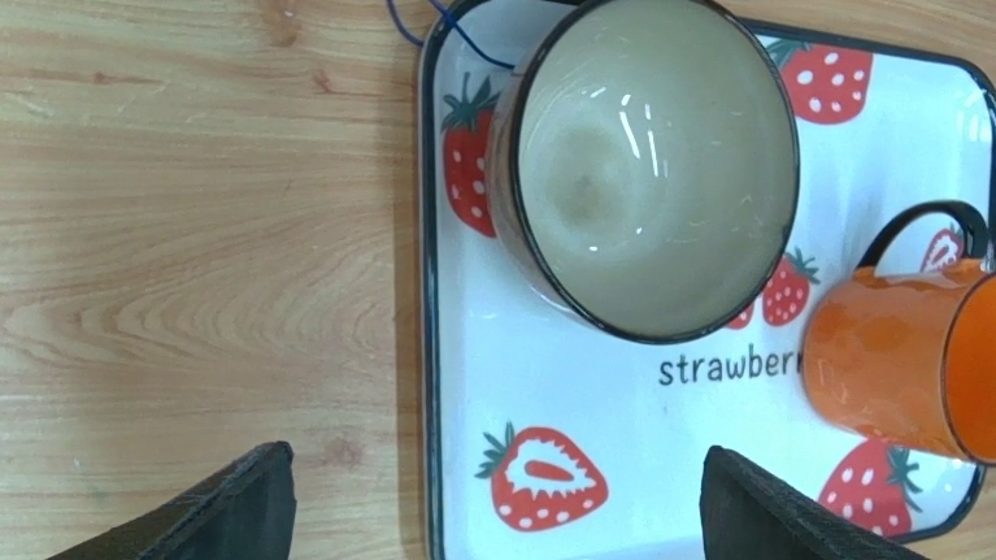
- Would the orange mug be in the half of this photo touching the neighbouring image if the neighbour went on the left?
= no
- If each half of the frame held a separate inventory, which half's inventory, left or right, would contain the orange mug?
= right
